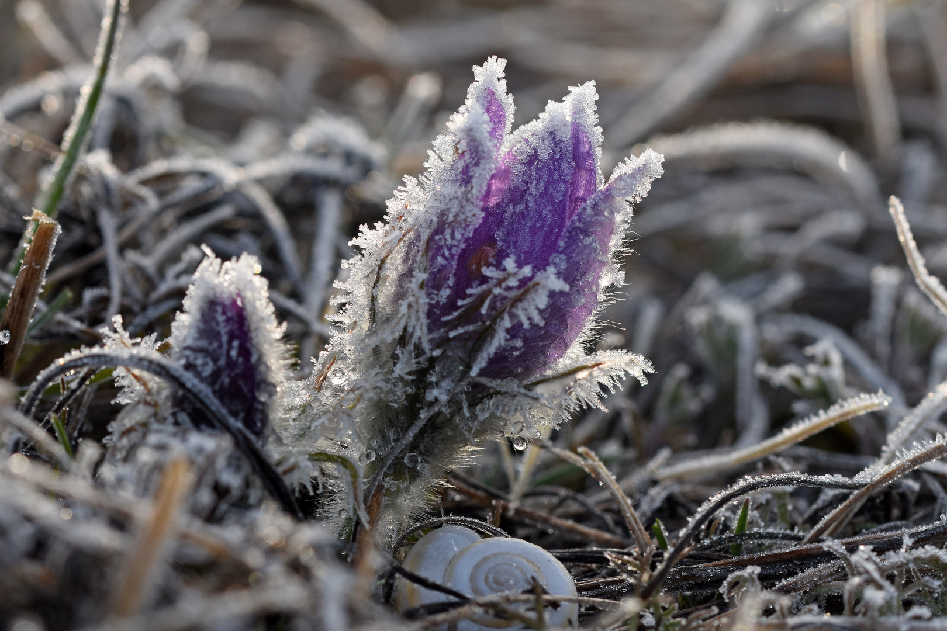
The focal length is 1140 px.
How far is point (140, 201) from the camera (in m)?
0.161
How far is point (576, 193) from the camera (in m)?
0.106
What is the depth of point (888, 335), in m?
0.187
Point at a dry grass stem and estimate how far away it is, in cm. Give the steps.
Pixel: (777, 440)
Opposite edges: (656, 478), (889, 397)
Size in the image = √((889 - 656)² + (478 - 397)²) = 247 px
Physical size ≈ 2.8 cm
Distance from the camera = focal length · physical size / size in the image = 1140 · 2.8 / 247 = 12.9 cm
